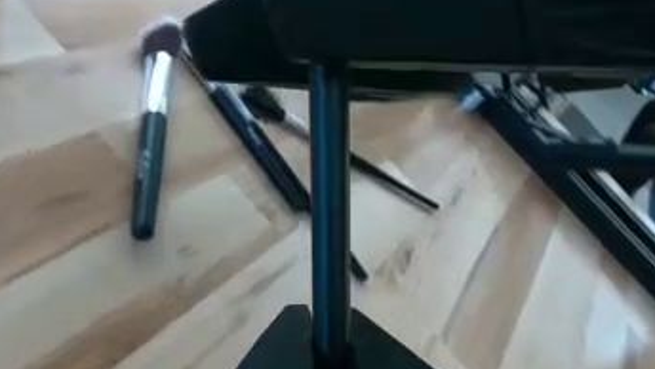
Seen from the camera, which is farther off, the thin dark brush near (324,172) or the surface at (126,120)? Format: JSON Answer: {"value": "surface at (126,120)"}
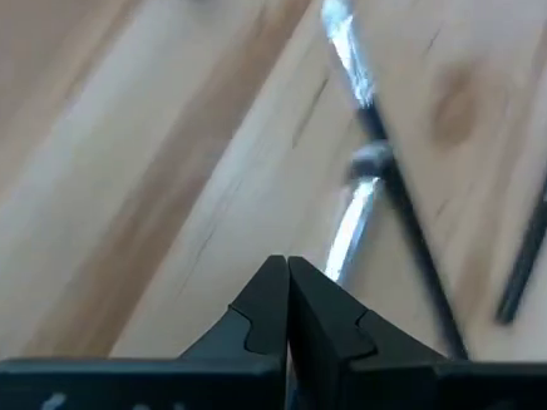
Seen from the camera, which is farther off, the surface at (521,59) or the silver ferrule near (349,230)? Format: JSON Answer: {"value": "surface at (521,59)"}
